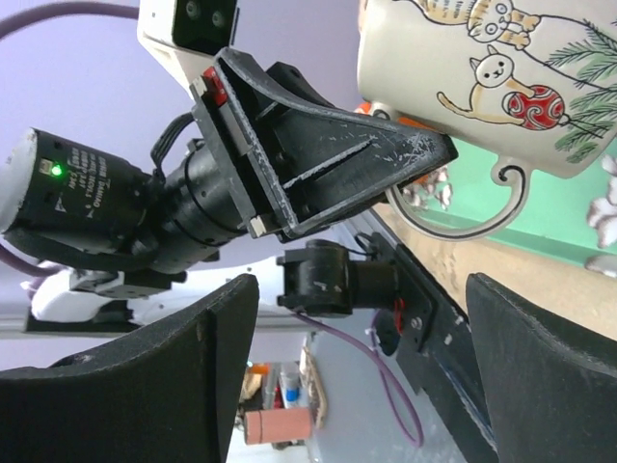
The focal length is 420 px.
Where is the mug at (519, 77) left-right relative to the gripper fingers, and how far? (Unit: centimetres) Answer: Right: 6.3 cm
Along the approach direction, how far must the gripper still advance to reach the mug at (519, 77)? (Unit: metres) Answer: 0.073 m
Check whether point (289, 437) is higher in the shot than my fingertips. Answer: No
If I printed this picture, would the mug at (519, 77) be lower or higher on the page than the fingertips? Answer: Higher
